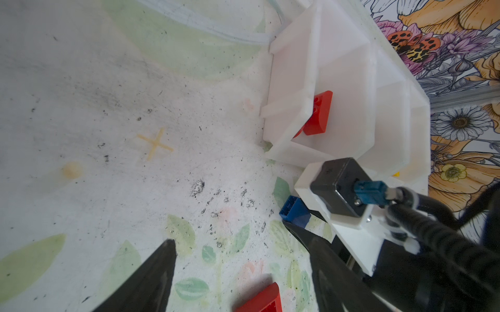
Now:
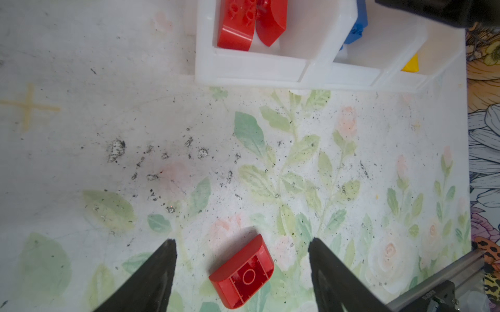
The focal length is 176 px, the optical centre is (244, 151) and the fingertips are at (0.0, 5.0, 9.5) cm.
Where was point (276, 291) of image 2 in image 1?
out of view
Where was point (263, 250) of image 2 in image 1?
[279, 298]
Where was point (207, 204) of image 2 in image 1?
[244, 246]
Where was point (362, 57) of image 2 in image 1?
[366, 162]
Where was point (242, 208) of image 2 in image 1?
[266, 256]
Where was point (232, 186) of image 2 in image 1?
[264, 235]
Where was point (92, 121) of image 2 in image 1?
[189, 163]
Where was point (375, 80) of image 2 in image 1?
[373, 178]
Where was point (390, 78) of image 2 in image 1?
[383, 179]
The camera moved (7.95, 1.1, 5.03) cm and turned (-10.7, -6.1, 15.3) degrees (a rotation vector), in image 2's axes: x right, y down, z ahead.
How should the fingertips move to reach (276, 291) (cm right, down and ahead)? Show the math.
In image 1: out of view, so can't triangulate
Depth: about 19.7 cm
Right of the camera: about 3.6 cm
Down from the camera: about 14.8 cm
Offset = (right, down, depth) - fingertips = (3.6, 14.8, 19.7) - (0.0, 5.0, 9.5) = (3.6, 9.8, 10.2) cm
Between the fingers? no
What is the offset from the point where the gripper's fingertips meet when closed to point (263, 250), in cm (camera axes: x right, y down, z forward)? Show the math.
In image 1: (279, 298)
Lens distortion: small
Without the rotation = (279, 298) rotated by (10.7, 6.1, -15.3) degrees = (324, 239)
Shift in x = 324 - 263 = 61 px
Pixels from centre = 324 - 244 = 80 px
Depth = (focal length * move right - pixels from centre * move ahead) / shift = (176 * 7.95 - 80 * 5.03) / 61 = (1399.2 - 402.4) / 61 = 996.8 / 61 = 16.3 cm
Right of the camera: about 1.8 cm
Down from the camera: about 8.6 cm
Offset = (right, down, depth) - fingertips = (1.8, 8.6, 16.3) - (0.0, 5.0, 9.5) = (1.8, 3.6, 6.8) cm
Between the fingers? no
